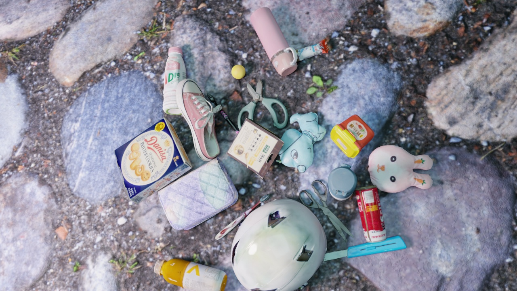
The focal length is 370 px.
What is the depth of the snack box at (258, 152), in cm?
99.2
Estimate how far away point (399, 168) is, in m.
0.907
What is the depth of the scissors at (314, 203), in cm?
96.4
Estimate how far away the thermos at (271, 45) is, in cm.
103.9
